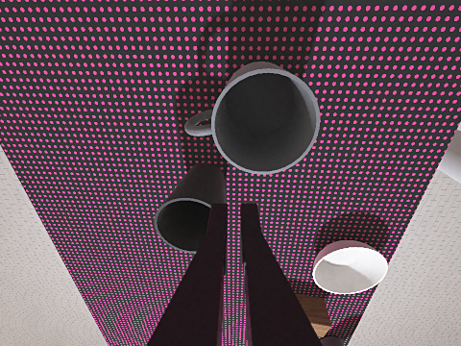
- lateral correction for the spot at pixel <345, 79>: Right 5.2 inches.
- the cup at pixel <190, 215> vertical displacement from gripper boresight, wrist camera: Down 5.2 inches.
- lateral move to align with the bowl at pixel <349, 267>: Right 8.4 inches.
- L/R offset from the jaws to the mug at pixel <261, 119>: Right 1.4 inches.
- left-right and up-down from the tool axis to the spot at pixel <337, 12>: Right 4.3 inches, up 4.2 inches.
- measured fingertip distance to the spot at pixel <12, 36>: 14.1 inches.
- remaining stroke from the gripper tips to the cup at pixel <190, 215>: 6.8 inches.
